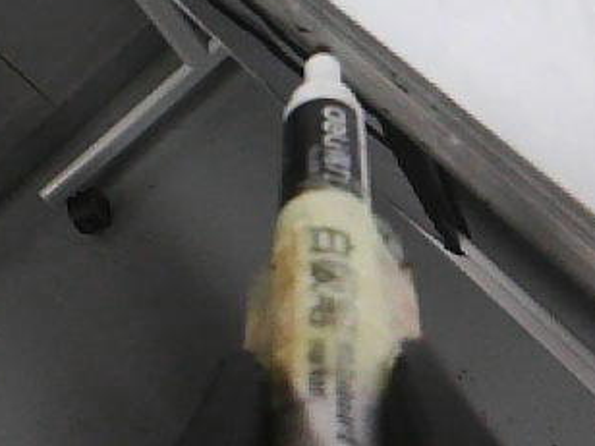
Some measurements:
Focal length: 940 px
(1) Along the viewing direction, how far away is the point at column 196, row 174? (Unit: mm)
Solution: In this image, the depth of the point at column 196, row 174 is roughly 1331 mm.
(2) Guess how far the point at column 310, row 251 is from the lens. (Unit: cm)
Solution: The point at column 310, row 251 appears at a camera distance of 13.2 cm.
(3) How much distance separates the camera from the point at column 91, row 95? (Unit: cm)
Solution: The point at column 91, row 95 sits 131.5 cm from the camera.
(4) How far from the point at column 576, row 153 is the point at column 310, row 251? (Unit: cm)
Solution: The real-world distance between the point at column 310, row 251 and the point at column 576, row 153 is approximately 15.2 cm.
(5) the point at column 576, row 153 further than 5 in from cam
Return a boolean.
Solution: true
